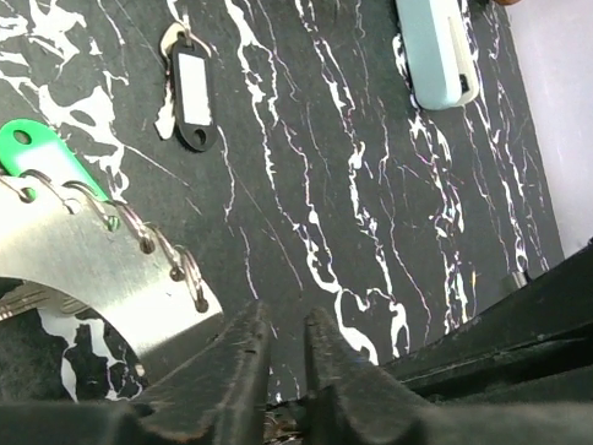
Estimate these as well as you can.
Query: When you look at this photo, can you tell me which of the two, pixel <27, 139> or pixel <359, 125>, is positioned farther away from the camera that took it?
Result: pixel <359, 125>
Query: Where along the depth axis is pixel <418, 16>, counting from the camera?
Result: 37.0 centimetres
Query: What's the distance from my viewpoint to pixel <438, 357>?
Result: 13.4 centimetres
